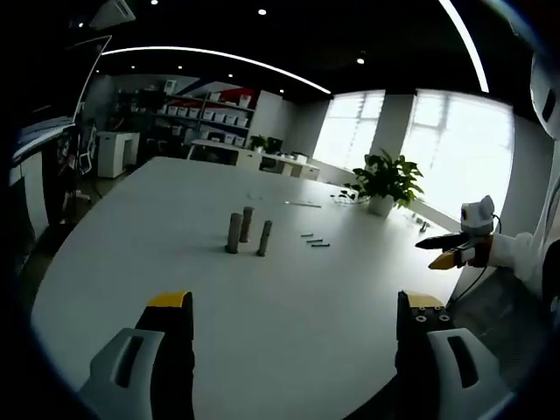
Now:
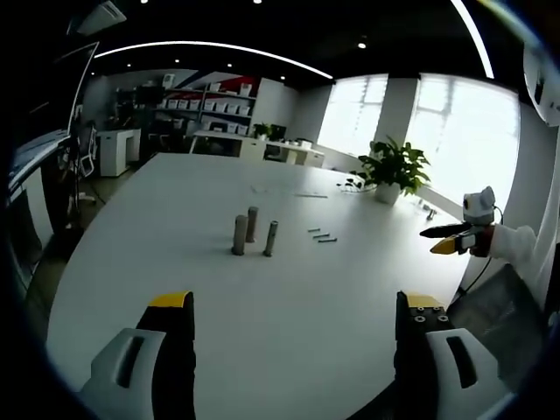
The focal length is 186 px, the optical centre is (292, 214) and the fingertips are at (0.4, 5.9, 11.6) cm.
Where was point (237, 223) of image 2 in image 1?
[232, 221]
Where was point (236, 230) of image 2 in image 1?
[230, 228]
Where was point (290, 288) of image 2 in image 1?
[284, 287]
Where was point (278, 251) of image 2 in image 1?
[272, 253]
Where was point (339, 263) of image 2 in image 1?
[333, 268]
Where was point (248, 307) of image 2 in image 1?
[241, 303]
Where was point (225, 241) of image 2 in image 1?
[219, 239]
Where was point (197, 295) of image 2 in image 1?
[195, 295]
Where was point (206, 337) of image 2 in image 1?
[204, 334]
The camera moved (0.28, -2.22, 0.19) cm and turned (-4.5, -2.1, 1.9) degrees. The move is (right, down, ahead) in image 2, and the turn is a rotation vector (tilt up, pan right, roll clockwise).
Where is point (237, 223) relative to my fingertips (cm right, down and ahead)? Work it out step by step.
Same point in image 1: (232, 221)
Lens distortion: small
Corrected for the turn = (232, 221) rotated by (4.5, 2.1, -1.9) degrees = (239, 208)
Disparity in y = 208 - 223 = -15 px
Pixels from centre = 208 - 214 = -6 px
Depth = (focal length · move down - pixels from centre · move ahead) / disparity = (186 · (-2.22) - (-6) · 0.19) / (-15) = (-412.92 - (-1.14)) / (-15) = -411.78 / (-15) = 27.5 cm
Right of the camera ≈ -8.4 cm
Down from the camera ≈ 1.4 cm
Offset = (right, down, depth) - fingertips = (-8.4, 1.4, 27.5) - (0.4, 5.9, 11.6) = (-8.8, -4.5, 15.9) cm
Would closing now pinch that exact spot? no
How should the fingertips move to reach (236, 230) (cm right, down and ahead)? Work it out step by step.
Same point in image 1: (230, 228)
Lens distortion: small
Corrected for the turn = (230, 228) rotated by (4.5, 2.1, -1.9) degrees = (238, 215)
Disparity in y = 215 - 230 = -15 px
Pixels from centre = 215 - 214 = 1 px
Depth = (focal length · move down - pixels from centre · move ahead) / disparity = (186 · (-2.22) - 1 · 0.19) / (-15) = (-412.92 - 0.19) / (-15) = -413.11 / (-15) = 27.5 cm
Right of the camera ≈ -8.6 cm
Down from the camera ≈ 2.5 cm
Offset = (right, down, depth) - fingertips = (-8.6, 2.5, 27.5) - (0.4, 5.9, 11.6) = (-9.0, -3.4, 15.9) cm
Would closing now pinch that exact spot? no
